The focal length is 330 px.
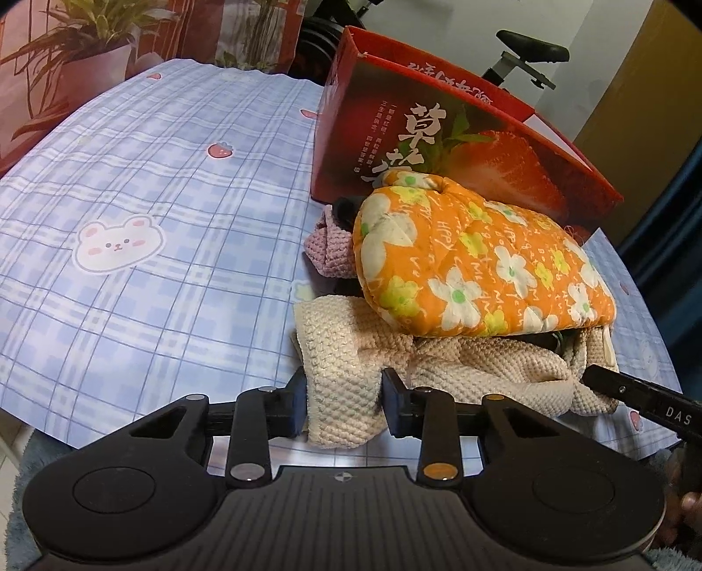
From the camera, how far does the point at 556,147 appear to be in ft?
0.70

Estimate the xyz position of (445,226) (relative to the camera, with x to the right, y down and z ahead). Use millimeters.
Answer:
(54, -38, 168)

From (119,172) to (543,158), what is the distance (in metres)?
0.36

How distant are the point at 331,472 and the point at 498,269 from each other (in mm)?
150

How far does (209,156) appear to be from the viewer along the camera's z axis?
0.871 ft

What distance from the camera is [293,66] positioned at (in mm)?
951

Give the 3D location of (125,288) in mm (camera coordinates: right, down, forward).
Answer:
(-133, -5, 167)

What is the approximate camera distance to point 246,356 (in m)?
0.17

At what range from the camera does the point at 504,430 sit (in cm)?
7.2

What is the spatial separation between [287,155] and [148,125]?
16.4 cm

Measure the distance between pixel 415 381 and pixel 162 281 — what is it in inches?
6.19

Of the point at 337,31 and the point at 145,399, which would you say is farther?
the point at 337,31

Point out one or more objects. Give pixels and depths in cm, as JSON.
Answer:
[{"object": "cream knitted cloth", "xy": [460, 364], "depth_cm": 16.5}, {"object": "blue checked tablecloth", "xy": [153, 176], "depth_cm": 23.0}, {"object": "pink knitted cloth", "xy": [326, 250], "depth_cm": 19.0}, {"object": "orange flowered oven mitt", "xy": [474, 262], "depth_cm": 16.5}, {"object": "red strawberry box", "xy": [438, 131], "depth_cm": 21.3}]

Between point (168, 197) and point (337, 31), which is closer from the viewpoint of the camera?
point (168, 197)

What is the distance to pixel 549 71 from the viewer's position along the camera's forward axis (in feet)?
2.92

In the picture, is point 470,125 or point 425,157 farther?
point 425,157

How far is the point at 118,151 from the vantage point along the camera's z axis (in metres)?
0.23

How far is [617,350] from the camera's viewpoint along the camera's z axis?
28.7 centimetres
